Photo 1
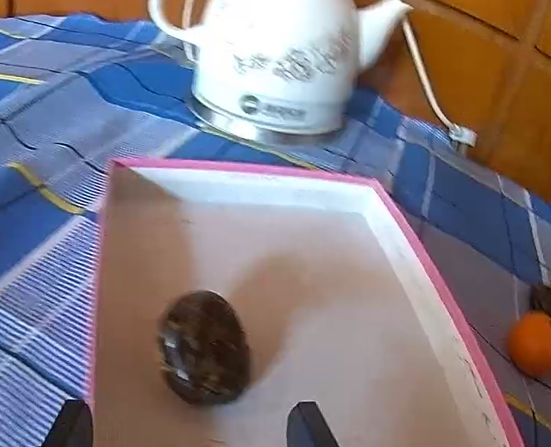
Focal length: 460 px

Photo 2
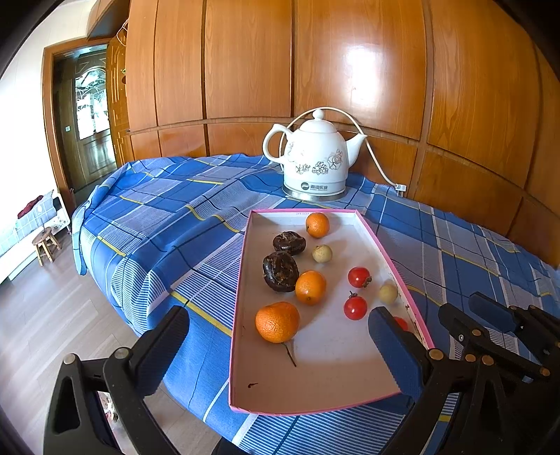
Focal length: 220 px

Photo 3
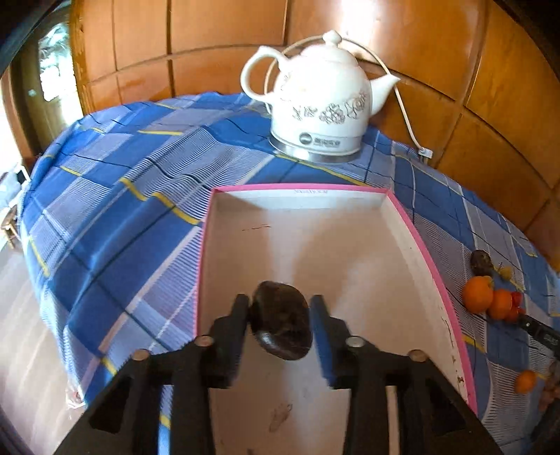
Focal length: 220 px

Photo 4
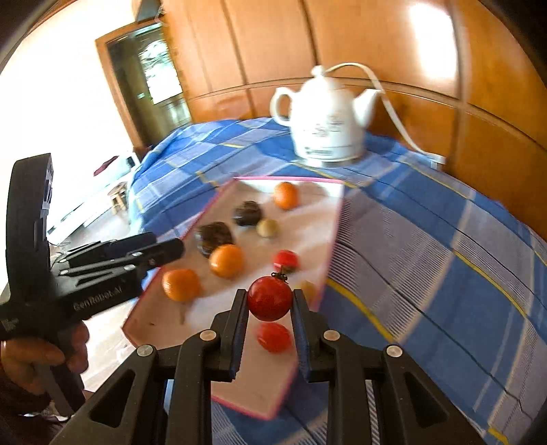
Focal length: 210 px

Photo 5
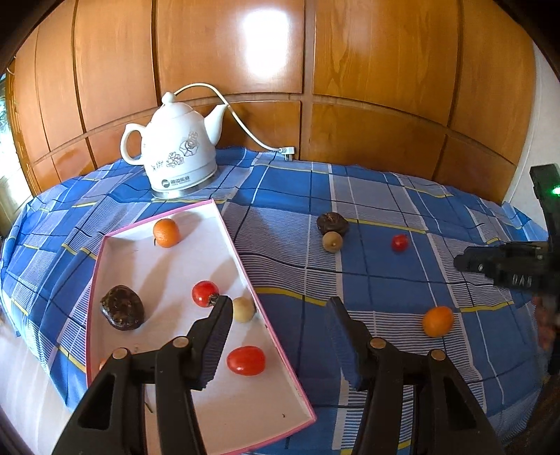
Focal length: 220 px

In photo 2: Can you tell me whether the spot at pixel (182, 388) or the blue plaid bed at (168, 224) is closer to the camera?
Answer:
Comparing how far the spot at pixel (182, 388) and the blue plaid bed at (168, 224) are from the camera, the nearer is the spot at pixel (182, 388).
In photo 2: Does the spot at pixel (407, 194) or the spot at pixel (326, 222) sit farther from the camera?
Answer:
From the camera's viewpoint, the farther of the spot at pixel (407, 194) and the spot at pixel (326, 222) is the spot at pixel (407, 194).
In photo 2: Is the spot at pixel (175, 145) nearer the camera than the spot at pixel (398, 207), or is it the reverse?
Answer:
Measured from the camera, the closer of the spot at pixel (175, 145) and the spot at pixel (398, 207) is the spot at pixel (398, 207).
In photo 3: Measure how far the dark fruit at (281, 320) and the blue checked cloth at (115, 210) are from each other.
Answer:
Taking depth into account, the dark fruit at (281, 320) and the blue checked cloth at (115, 210) are 22.2 centimeters apart.
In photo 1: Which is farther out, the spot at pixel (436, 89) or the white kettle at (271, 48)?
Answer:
In terms of distance to the camera, between the spot at pixel (436, 89) and the white kettle at (271, 48) the larger belongs to the spot at pixel (436, 89).
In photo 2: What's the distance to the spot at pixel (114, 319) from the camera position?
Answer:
Seen from the camera, the spot at pixel (114, 319) lies at a depth of 78.8 centimeters.
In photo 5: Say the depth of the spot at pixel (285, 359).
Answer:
Relative to the camera, the spot at pixel (285, 359) sits at a depth of 14.5 centimeters.
